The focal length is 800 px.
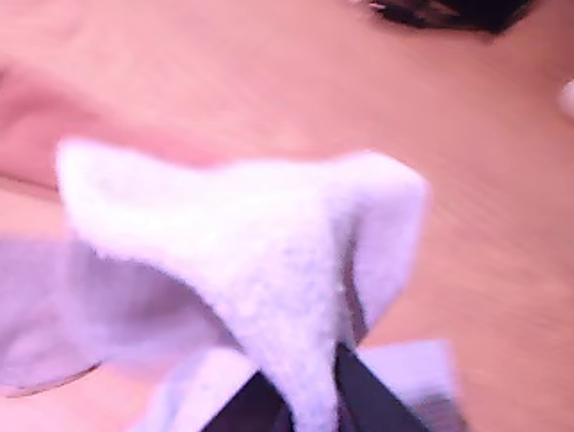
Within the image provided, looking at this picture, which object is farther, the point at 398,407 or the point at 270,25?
the point at 270,25

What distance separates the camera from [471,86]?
20.56 inches

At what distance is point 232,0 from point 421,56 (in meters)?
0.13

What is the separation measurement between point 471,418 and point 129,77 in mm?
274

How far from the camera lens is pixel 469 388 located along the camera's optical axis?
1.383 feet

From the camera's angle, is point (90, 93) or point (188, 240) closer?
point (188, 240)

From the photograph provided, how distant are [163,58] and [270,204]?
1.283 feet

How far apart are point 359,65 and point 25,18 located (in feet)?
0.68

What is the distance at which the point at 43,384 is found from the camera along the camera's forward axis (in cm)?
38.6

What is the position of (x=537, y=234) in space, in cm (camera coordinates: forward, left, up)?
(47.5, -14.8, -1.1)

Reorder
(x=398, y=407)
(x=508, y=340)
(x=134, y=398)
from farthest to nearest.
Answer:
(x=508, y=340), (x=134, y=398), (x=398, y=407)

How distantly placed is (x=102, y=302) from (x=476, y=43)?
0.30 metres

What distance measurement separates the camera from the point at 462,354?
430 millimetres

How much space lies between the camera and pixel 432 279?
0.45 metres

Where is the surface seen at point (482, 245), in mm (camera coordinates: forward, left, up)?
(465, -113, -17)

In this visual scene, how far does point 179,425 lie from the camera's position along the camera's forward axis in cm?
36.9

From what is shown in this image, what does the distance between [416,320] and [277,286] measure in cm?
33.7

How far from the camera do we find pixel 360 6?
0.54 m

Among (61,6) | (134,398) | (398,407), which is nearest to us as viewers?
(398,407)

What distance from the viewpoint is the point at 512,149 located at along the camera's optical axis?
50.2 cm

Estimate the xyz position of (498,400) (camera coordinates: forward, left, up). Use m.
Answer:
(0.421, -0.110, -0.096)

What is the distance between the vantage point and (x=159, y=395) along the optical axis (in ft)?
1.25
